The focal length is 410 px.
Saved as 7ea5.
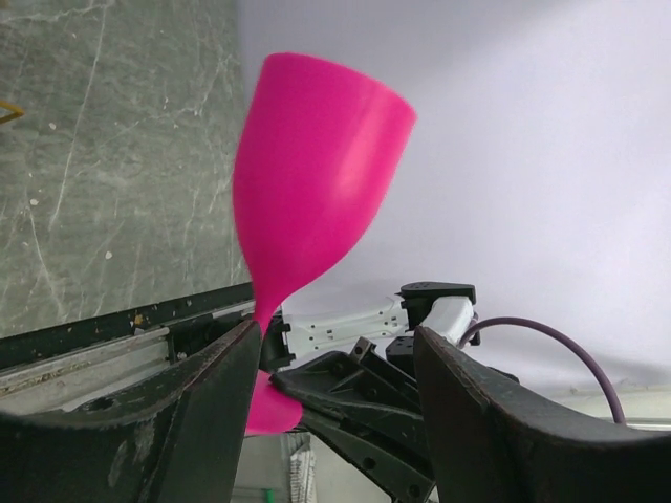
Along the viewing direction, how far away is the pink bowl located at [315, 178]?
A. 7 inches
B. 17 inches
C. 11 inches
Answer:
A
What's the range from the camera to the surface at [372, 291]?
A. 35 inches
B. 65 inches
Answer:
A
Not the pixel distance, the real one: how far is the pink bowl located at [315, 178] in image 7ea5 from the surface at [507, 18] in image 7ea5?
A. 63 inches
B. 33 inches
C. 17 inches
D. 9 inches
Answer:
B
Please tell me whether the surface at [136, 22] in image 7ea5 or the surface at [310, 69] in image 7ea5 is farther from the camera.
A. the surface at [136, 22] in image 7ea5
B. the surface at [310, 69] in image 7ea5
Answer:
A
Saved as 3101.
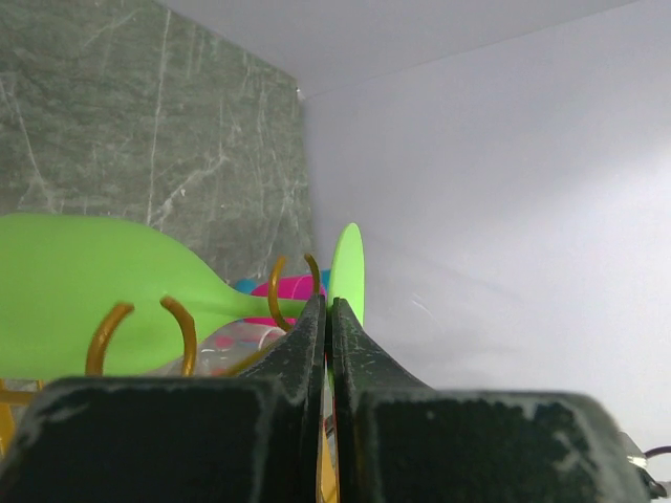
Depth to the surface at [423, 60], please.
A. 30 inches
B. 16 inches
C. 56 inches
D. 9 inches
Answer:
A
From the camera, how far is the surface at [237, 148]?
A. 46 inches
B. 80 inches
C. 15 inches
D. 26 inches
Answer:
D
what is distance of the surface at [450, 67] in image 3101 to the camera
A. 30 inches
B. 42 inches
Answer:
A
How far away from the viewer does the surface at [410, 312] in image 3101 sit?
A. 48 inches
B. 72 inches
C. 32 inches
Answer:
C
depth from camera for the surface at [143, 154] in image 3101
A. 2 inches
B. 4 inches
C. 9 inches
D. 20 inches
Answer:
D
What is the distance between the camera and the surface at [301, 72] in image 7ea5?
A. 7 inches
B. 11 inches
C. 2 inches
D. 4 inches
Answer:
A
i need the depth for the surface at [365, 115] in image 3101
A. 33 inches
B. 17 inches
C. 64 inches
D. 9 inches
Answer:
A
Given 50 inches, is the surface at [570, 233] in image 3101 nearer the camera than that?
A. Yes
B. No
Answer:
A
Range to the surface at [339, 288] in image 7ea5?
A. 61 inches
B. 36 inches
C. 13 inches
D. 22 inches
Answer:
B
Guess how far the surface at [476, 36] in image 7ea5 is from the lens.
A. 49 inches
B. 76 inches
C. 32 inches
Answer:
C
